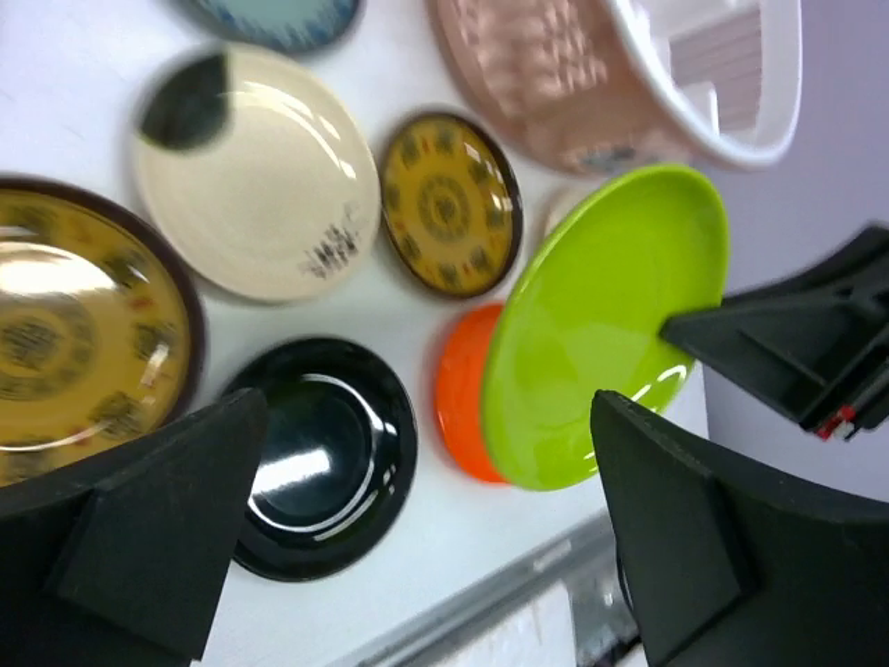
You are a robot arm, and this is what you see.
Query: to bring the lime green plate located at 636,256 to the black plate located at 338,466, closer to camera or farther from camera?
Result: farther
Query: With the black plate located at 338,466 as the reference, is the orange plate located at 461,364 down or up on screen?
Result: up
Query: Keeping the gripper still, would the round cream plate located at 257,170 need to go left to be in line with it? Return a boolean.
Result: false
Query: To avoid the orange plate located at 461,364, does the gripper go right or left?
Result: left
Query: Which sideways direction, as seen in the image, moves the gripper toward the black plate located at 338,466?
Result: left
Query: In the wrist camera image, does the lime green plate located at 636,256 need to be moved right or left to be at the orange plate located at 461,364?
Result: left
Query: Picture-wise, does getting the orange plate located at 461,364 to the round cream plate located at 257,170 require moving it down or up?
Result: up
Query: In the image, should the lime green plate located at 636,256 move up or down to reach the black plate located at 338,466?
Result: down
